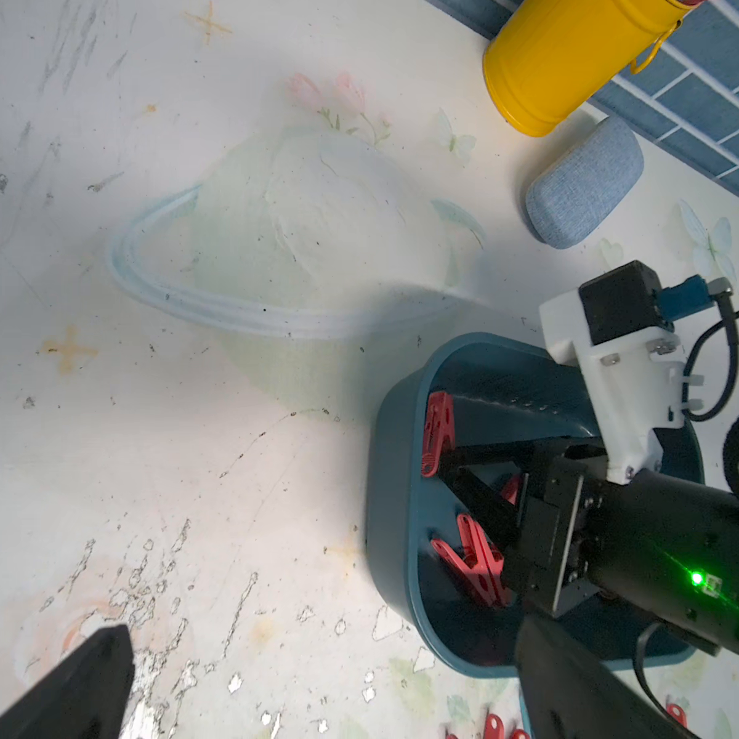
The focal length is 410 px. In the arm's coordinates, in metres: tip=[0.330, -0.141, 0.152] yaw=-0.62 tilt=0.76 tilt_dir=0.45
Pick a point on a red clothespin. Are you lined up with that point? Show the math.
Red clothespin: pixel (482, 563)
Going straight down, the gripper lands at: (214, 542)
Error right in the image ≈ 0.169 m
Error up in the image ≈ -0.020 m
Image right, in the arm's axes = (cos(yaw), sin(yaw)) = (cos(-0.62), sin(-0.62)) = (0.814, -0.581)
Image up, in the arm's axes = (-sin(yaw), cos(yaw)) = (0.581, 0.814)
Move = error right × image right + error up × image up = 0.169 × (0.814, -0.581) + (-0.020) × (0.581, 0.814) = (0.126, -0.114) m
New position = tip + move = (0.330, -0.141) + (0.126, -0.114) = (0.456, -0.255) m
Distance to move = √(0.126² + (-0.114)²) = 0.170 m
Lined up (within 0.02 m)? 0.170 ≥ 0.02, so no
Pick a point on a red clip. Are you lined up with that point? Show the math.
Red clip: pixel (441, 427)
Going straight down, the gripper lands at: (214, 542)
Error right in the image ≈ 0.138 m
Error up in the image ≈ 0.061 m
Image right, in the arm's axes = (cos(yaw), sin(yaw)) = (cos(-0.62), sin(-0.62)) = (0.814, -0.581)
Image up, in the arm's axes = (-sin(yaw), cos(yaw)) = (0.581, 0.814)
Move = error right × image right + error up × image up = 0.138 × (0.814, -0.581) + 0.061 × (0.581, 0.814) = (0.148, -0.031) m
New position = tip + move = (0.330, -0.141) + (0.148, -0.031) = (0.478, -0.172) m
Distance to move = √(0.148² + (-0.031)²) = 0.151 m
Lined up (within 0.02 m)? 0.151 ≥ 0.02, so no
